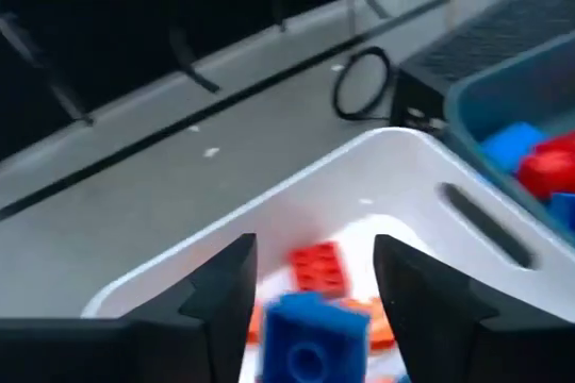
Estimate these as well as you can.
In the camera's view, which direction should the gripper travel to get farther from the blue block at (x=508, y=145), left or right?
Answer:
left
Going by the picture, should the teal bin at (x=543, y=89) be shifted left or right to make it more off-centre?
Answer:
right
